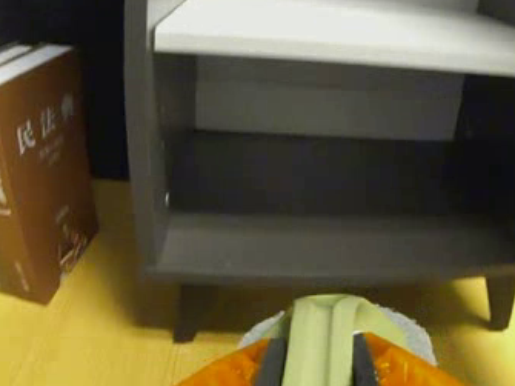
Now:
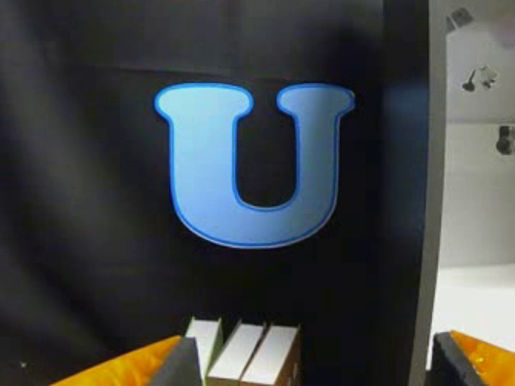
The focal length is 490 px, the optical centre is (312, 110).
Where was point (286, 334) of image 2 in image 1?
[55, 50]
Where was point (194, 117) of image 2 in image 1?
out of view
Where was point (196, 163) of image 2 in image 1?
out of view
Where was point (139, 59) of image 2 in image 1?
out of view
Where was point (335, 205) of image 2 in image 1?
out of view
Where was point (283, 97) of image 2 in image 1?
out of view
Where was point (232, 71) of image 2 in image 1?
out of view
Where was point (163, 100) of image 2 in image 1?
out of view
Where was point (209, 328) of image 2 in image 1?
out of view
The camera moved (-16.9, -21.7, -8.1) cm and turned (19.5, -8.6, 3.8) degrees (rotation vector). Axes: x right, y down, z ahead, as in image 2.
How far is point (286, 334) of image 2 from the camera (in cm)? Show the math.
Match in image 1: (55, 50)
Lens distortion: too large to triangulate
Depth by eye ≈ 58.6 cm
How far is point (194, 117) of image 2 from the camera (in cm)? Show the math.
Match in image 1: out of view, so can't triangulate
Depth by eye ≈ 79.5 cm
